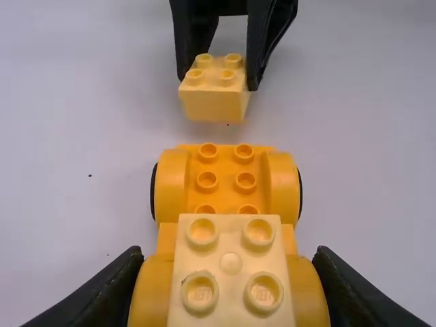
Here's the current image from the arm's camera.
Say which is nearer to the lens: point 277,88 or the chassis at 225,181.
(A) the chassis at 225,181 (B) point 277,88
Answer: A
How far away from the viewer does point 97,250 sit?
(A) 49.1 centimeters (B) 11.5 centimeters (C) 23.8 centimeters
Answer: B
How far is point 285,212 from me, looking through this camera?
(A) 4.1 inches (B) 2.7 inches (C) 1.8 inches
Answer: A
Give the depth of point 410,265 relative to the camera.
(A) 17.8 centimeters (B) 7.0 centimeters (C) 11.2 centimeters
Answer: C
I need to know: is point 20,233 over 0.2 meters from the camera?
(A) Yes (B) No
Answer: B
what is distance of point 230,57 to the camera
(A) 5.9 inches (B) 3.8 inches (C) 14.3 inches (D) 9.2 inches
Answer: A
